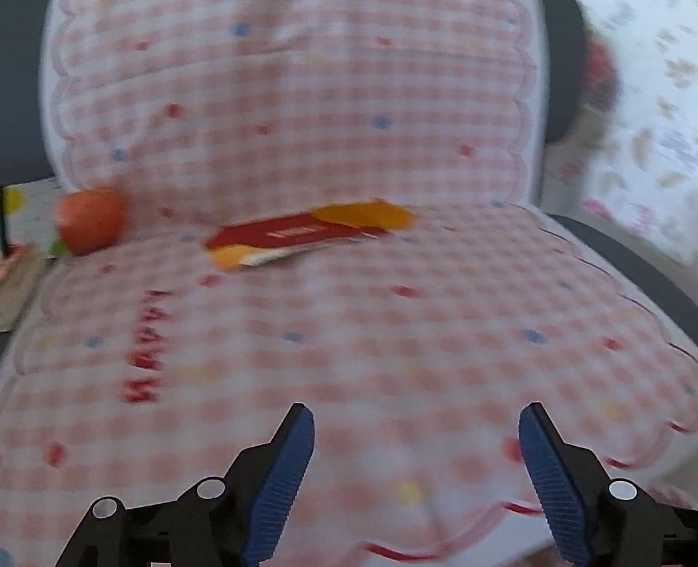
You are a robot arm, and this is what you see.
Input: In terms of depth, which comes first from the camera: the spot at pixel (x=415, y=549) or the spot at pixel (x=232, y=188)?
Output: The spot at pixel (x=415, y=549) is closer.
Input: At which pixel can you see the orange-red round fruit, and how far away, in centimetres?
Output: (x=90, y=221), 33 cm
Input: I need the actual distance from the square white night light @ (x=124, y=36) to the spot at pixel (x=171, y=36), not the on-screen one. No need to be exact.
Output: This photo doesn't show any square white night light.
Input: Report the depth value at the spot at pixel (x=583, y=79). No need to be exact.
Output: It's 42 cm away.
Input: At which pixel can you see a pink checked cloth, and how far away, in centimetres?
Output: (x=348, y=350), 23 cm
